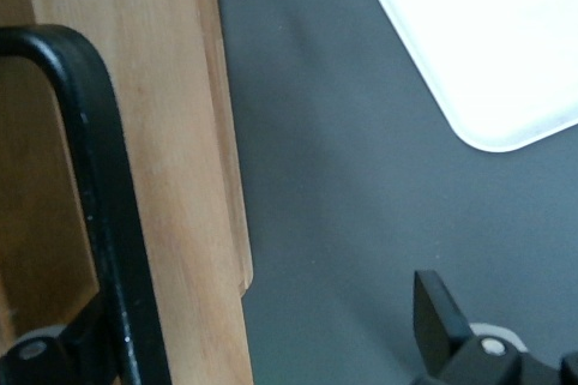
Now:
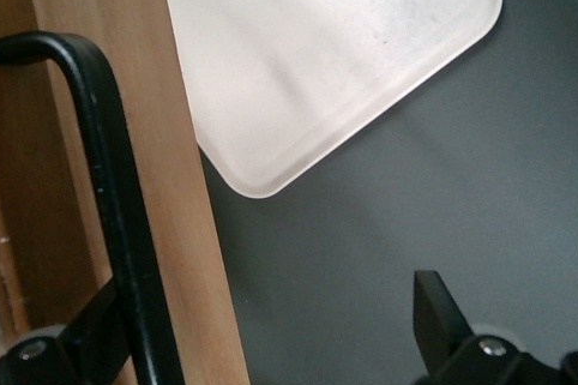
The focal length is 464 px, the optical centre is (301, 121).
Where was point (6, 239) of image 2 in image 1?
moved
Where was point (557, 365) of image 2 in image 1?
on the gripper
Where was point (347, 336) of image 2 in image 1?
[555, 309]
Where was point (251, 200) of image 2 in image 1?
[472, 151]
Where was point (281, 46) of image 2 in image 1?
out of view
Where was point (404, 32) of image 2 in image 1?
out of view
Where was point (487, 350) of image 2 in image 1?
on the gripper
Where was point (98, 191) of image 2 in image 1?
on the gripper
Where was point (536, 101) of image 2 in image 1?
out of view
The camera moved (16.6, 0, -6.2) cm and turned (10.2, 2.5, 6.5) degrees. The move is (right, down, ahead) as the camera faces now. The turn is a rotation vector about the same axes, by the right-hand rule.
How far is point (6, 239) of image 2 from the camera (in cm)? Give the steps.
Match in image 1: it moved, so can't triangulate
Depth by eye ≈ 12.6 cm
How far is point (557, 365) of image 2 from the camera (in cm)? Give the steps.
Match in image 1: it moves with the camera, so can't triangulate
Depth by eye ≈ 35.8 cm
